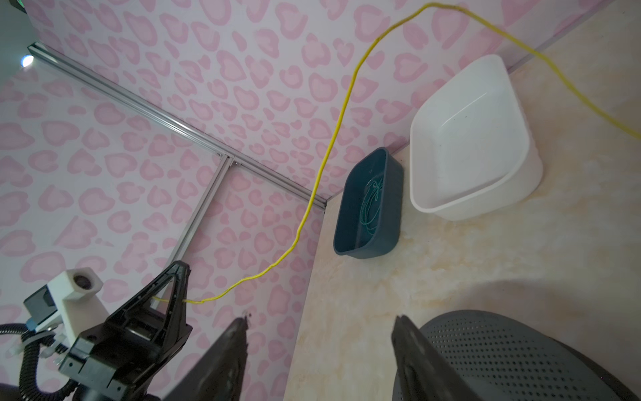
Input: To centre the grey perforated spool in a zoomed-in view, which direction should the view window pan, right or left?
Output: right
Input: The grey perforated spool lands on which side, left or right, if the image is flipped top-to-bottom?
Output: right
